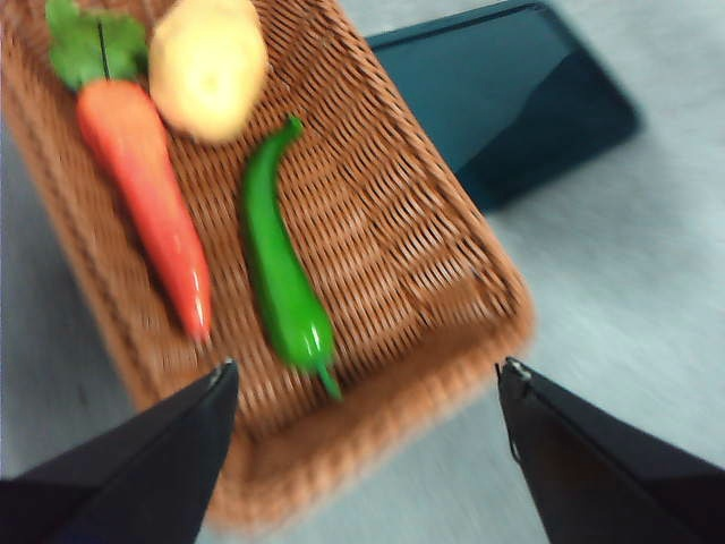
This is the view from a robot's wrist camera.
Need depth of the wicker basket @ (442, 295) from the camera. Answer in a sentence.
The depth is 30.5 cm.
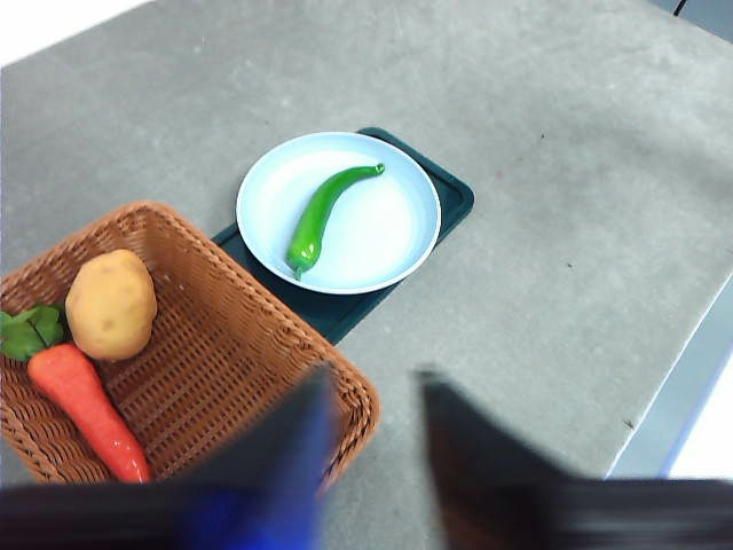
Need depth of the point at (669, 331) from the camera. Answer in a sentence.
The depth is 49.9 cm.
